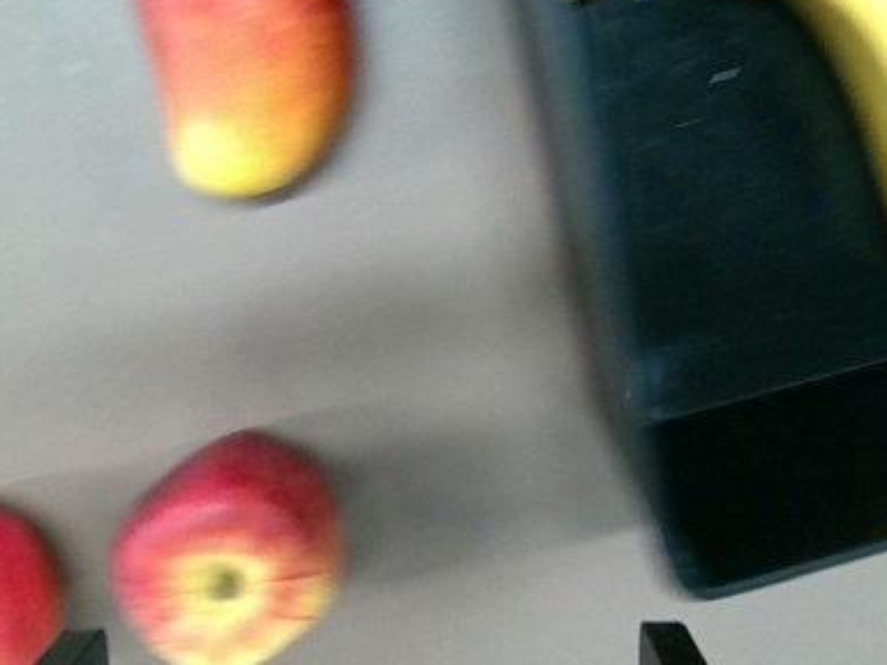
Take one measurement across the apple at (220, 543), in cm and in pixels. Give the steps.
Physical size ≈ 6.5 cm
Endpoints: (158, 481), (306, 630)
Size in pixels = √((306 - 158)² + (630 - 481)²) = 210 px
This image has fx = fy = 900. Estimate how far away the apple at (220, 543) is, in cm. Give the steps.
Distance from the camera = focal length × physical size / size in pixels = 900 × 6.5 / 210 = 27.9 cm
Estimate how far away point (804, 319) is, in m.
0.334
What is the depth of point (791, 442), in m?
0.305
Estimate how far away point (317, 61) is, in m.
0.251
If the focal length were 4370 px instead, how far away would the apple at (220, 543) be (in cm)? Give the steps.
Distance from the camera = focal length × physical size / size in pixels = 4370 × 6.5 / 210 = 135.3 cm
